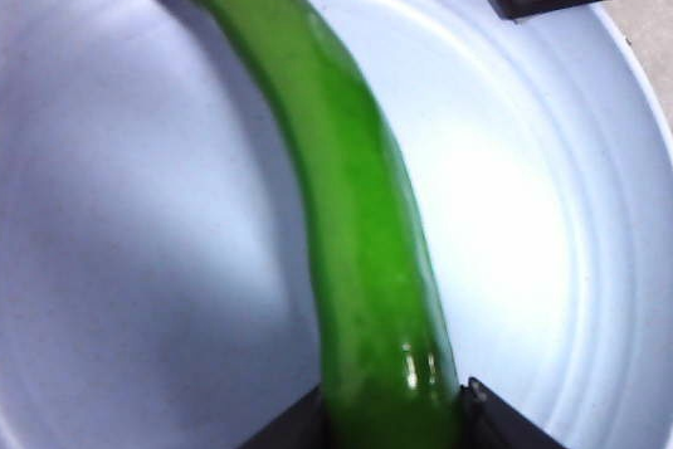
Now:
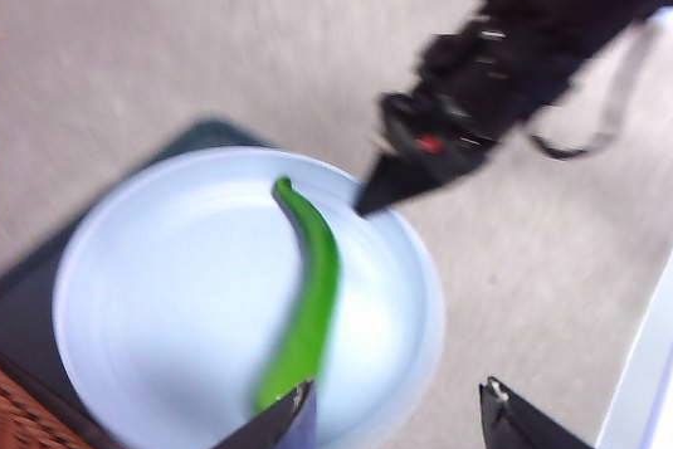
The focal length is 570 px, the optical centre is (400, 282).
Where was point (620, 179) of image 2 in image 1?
out of view
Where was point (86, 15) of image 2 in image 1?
out of view
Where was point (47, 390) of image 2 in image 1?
out of view
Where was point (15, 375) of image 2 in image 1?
out of view
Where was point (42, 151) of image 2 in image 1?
out of view
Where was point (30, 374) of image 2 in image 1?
out of view
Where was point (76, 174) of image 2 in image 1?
out of view
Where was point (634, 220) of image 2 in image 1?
out of view
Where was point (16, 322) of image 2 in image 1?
out of view
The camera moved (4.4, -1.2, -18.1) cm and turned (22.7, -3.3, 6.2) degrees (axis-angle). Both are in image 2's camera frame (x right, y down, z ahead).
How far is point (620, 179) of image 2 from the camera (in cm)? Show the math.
In image 1: out of view, so can't triangulate
Depth ≈ 58.3 cm
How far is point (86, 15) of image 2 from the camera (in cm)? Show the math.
In image 1: out of view, so can't triangulate
Depth ≈ 58.5 cm
